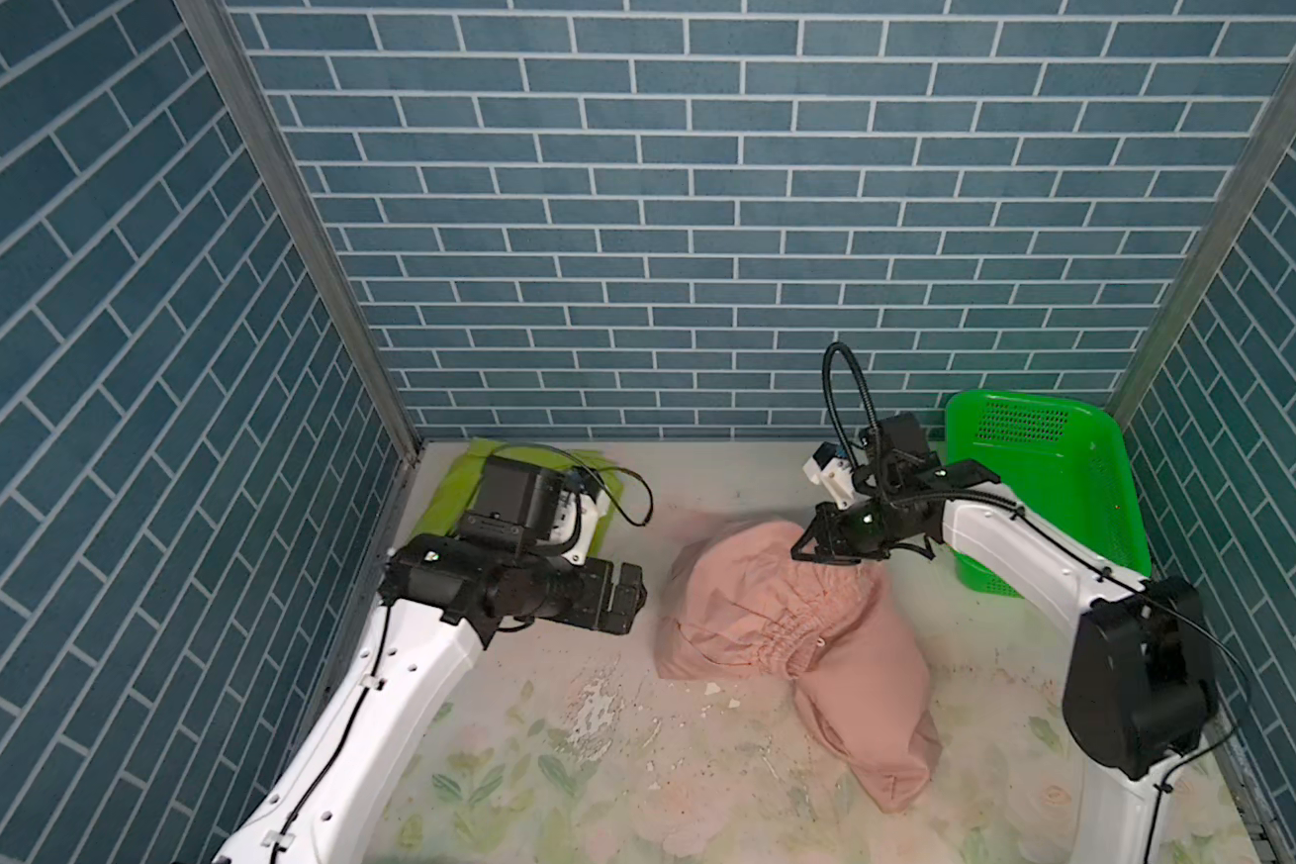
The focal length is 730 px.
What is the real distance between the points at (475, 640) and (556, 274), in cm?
68.8
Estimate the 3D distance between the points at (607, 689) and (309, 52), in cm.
83.3
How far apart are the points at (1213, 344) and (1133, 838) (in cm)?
73.7
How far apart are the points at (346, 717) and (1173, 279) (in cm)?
115.6
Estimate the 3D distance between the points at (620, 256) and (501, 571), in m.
0.63
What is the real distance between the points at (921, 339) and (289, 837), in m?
1.01
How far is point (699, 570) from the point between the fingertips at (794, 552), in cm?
12.3
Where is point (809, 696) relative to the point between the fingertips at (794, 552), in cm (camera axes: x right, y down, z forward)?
1.7, 17.6, -1.9
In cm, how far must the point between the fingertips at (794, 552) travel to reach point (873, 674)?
17.8
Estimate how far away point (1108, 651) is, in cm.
51.1
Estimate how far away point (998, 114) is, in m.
0.86
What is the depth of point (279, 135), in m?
0.89
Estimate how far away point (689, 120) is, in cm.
88.0
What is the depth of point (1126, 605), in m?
0.54
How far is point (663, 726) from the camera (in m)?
0.92
